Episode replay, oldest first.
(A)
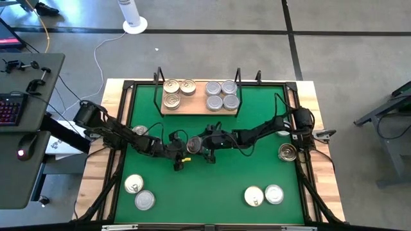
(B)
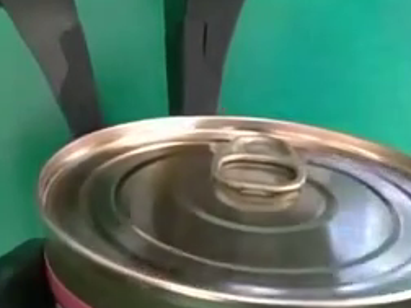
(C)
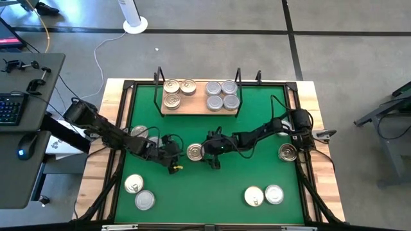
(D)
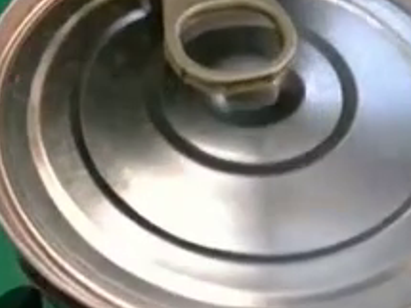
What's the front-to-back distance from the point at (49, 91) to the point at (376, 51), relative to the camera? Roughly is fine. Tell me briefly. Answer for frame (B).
Estimated 3 cm.
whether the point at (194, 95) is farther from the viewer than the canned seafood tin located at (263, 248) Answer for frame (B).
Yep.
